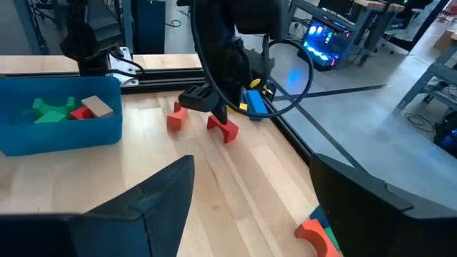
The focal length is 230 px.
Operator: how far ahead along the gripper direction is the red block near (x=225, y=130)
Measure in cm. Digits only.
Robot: 33.2
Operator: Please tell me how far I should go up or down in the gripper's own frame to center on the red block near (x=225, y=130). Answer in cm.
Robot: down by 11.3
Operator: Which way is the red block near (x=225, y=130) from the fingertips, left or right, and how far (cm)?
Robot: left by 1.6
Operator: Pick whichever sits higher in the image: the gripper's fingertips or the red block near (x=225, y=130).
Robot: the red block near (x=225, y=130)
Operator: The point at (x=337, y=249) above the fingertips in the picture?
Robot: no
